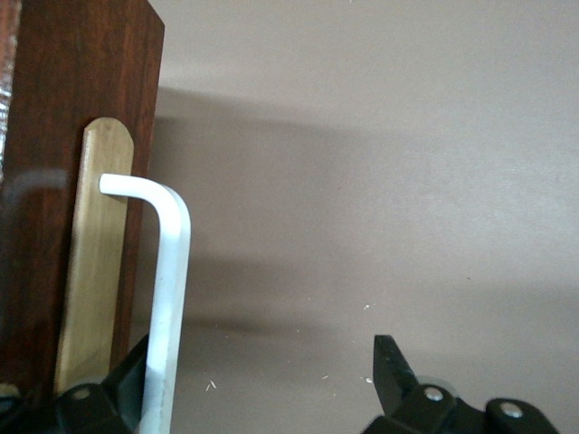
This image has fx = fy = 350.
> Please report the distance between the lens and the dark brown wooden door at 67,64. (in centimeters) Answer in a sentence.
Looking through the camera, the dark brown wooden door at 67,64 is about 12.1 cm away.
